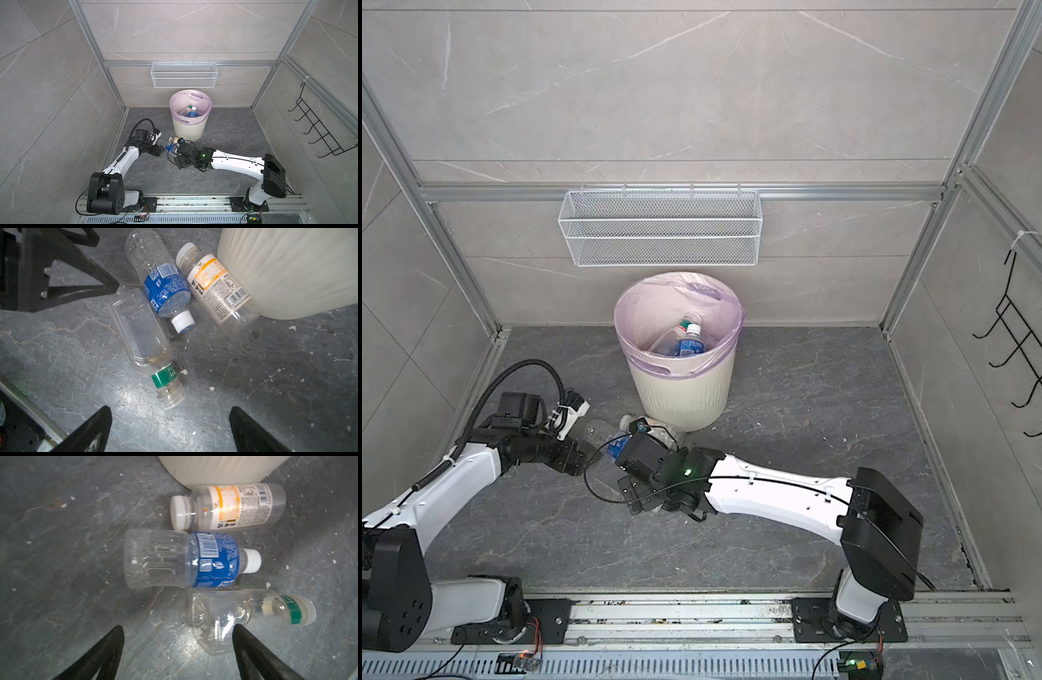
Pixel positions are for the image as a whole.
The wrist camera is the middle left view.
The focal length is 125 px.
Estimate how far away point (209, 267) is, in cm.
17.5
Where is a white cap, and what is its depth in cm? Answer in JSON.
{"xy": [183, 321], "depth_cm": 17.9}
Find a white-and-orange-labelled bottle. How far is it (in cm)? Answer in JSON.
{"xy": [216, 290], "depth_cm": 17.3}
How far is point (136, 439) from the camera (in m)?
0.206
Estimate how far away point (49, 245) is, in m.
0.082
